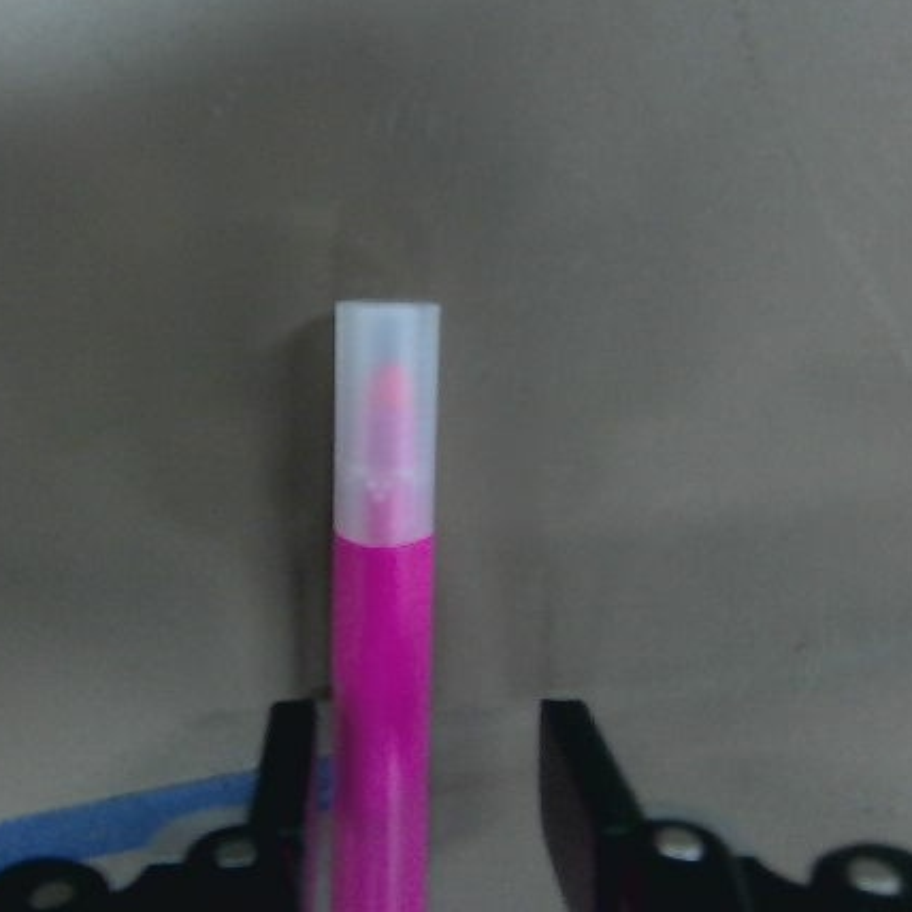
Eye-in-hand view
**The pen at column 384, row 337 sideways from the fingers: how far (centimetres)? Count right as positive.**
-0.7

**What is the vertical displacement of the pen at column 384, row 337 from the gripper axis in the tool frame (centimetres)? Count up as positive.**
6.9

